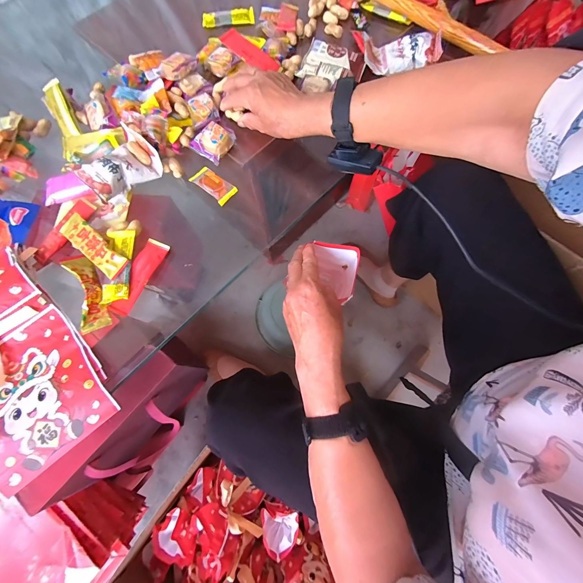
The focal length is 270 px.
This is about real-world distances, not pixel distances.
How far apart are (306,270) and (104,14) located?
0.861 metres

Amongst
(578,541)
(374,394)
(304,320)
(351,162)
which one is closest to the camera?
(578,541)

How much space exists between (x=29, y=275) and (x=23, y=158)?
20.7 centimetres

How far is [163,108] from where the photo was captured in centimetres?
41.8

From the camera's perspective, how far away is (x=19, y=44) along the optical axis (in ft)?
1.927

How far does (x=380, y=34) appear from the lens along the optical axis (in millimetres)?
496

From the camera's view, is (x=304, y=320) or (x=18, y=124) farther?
(x=18, y=124)

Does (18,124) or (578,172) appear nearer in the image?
(578,172)

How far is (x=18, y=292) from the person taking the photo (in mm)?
330

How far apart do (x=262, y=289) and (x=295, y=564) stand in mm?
629

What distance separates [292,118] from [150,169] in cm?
22.2

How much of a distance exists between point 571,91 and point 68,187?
1.824 ft

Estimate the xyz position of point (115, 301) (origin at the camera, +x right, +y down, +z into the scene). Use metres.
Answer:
(-0.229, 0.013, 0.346)

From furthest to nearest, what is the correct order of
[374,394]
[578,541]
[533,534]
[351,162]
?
[374,394] → [351,162] → [533,534] → [578,541]

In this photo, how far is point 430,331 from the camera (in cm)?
78.0

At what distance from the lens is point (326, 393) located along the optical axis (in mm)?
279

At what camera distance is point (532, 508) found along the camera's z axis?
0.189 metres

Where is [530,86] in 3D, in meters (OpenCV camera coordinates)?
(0.183, -0.157, 0.203)

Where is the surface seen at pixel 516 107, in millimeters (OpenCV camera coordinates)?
(180, -147, 214)

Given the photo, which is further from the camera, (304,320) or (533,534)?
(304,320)

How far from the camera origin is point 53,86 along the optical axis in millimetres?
411

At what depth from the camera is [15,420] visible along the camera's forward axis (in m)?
0.305

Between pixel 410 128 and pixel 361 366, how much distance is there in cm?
62.9
